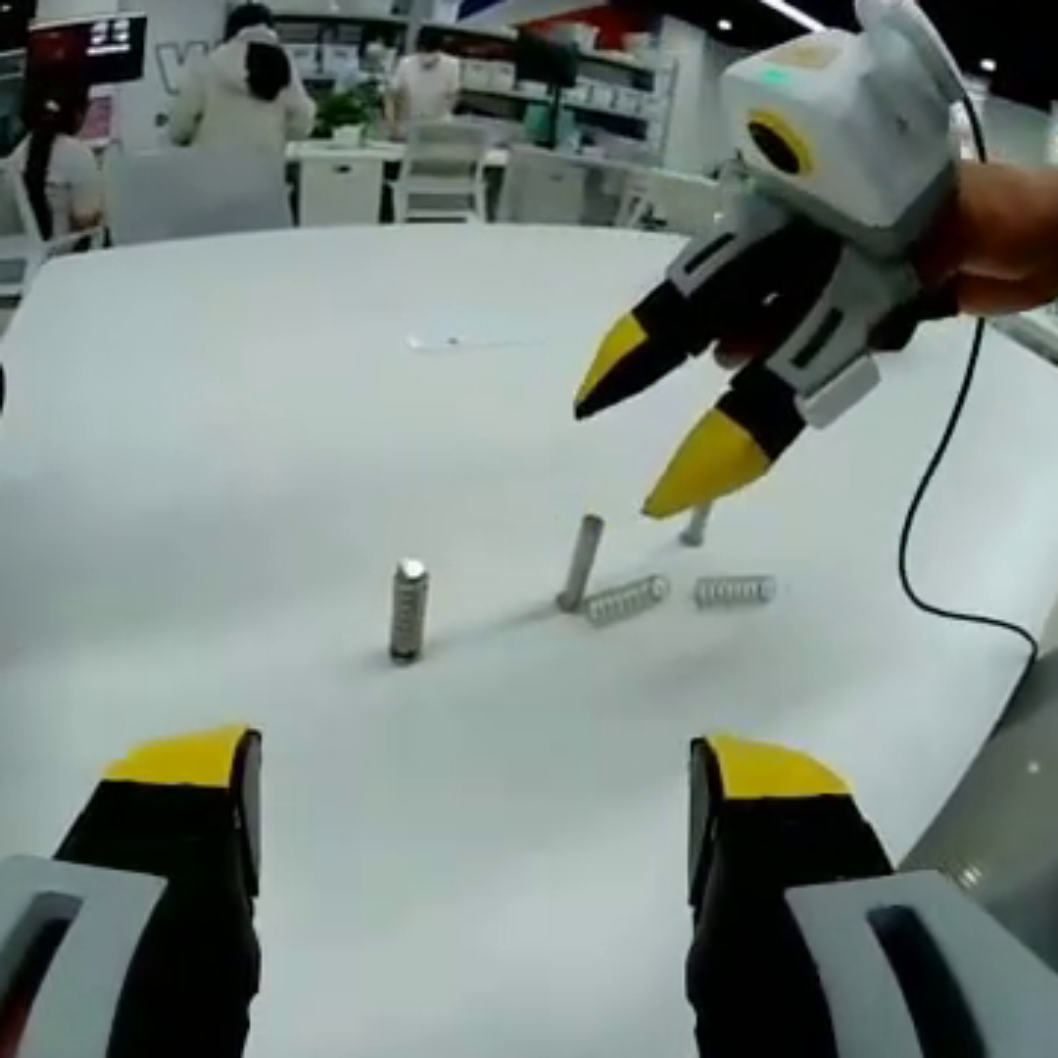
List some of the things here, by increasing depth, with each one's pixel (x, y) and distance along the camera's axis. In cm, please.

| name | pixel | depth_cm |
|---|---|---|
| metal spring | [409, 577] | 26.2 |
| metal spring | [618, 603] | 33.8 |
| metal spring | [715, 592] | 34.8 |
| white office chair | [168, 192] | 105.8 |
| computer monitor | [107, 48] | 220.6 |
| white office chair | [333, 192] | 279.6 |
| white office chair | [442, 168] | 298.4 |
| white office chair | [539, 186] | 312.8 |
| green potted plant | [342, 116] | 327.6 |
| computer monitor | [551, 63] | 379.2 |

